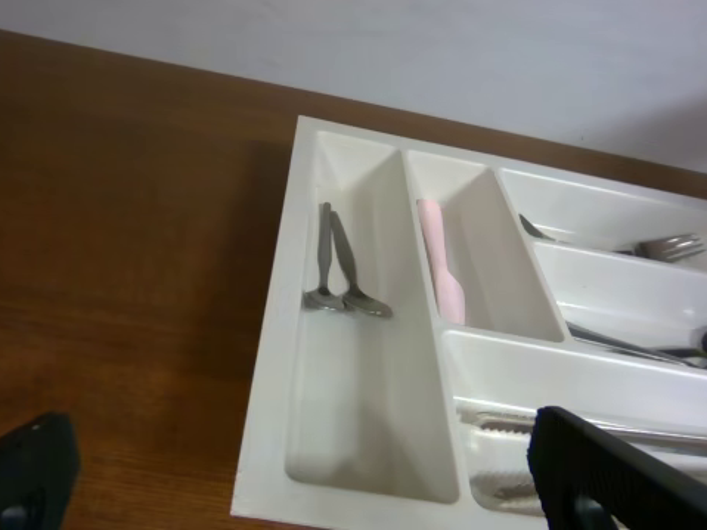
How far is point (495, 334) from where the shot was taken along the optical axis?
0.28 metres

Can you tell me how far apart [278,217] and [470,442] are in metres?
0.21

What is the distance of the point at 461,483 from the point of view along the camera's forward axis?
7.86 inches

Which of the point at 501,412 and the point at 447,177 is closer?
the point at 501,412

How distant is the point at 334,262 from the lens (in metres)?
0.36

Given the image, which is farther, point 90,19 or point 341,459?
point 90,19

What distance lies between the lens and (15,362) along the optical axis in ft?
0.77

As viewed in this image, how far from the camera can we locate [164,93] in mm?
495

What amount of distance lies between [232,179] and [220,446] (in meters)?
0.24

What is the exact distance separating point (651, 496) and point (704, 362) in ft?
1.25

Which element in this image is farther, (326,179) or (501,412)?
(326,179)

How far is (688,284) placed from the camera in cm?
39.3

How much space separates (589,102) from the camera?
61.3 cm

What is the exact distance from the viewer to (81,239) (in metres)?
0.31

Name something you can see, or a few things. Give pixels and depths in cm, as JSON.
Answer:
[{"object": "container", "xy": [263, 366], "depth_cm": 21.5}, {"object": "pale wall", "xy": [499, 58], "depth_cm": 57.4}]

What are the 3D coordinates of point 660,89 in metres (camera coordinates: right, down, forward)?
(0.365, -0.210, 0.606)

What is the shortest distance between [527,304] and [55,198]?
0.34 meters

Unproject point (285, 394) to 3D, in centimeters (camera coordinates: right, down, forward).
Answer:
(-3.0, 5.7, 20.7)
